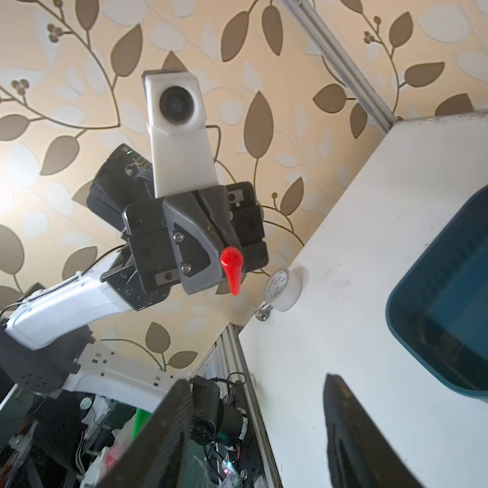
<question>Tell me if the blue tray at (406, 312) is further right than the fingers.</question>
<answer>yes</answer>
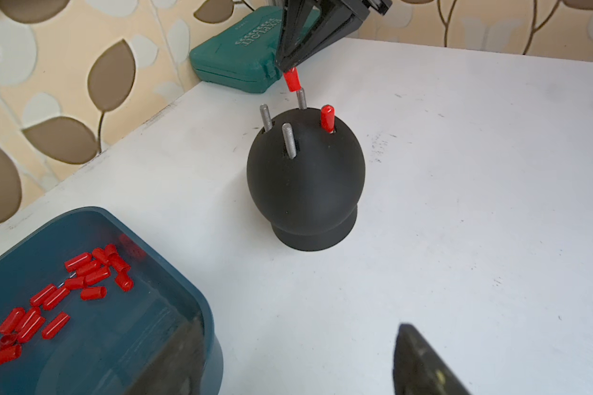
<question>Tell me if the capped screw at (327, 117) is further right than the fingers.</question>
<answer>yes</answer>
